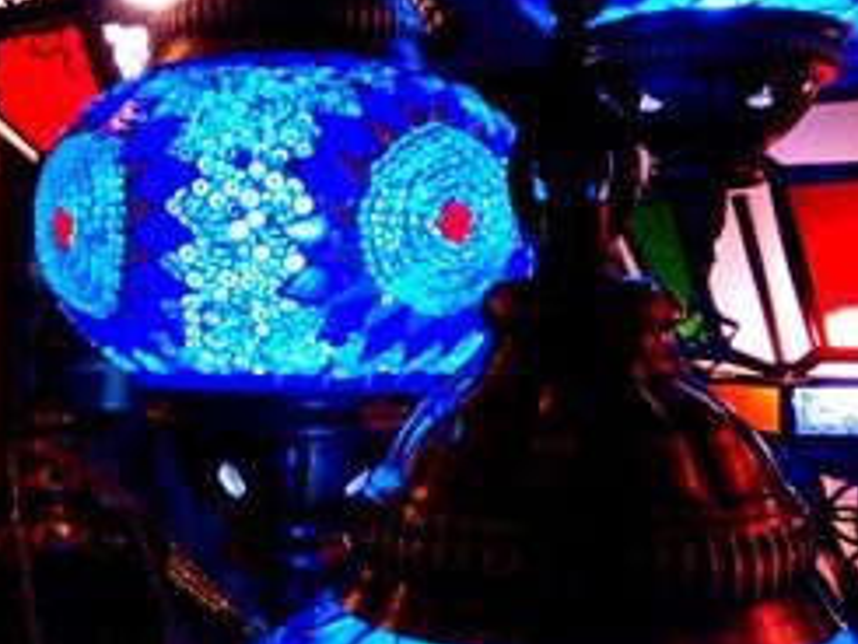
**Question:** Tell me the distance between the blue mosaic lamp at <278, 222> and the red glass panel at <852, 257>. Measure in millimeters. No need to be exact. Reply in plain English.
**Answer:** That's roughly 283 mm.

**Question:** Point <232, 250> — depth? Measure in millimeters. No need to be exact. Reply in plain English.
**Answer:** I'd estimate 662 mm.

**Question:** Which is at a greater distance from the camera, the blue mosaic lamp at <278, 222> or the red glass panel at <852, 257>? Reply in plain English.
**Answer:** The red glass panel, I'd say.

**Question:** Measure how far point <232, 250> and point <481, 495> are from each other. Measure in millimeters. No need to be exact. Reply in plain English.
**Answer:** That's roughly 189 mm.

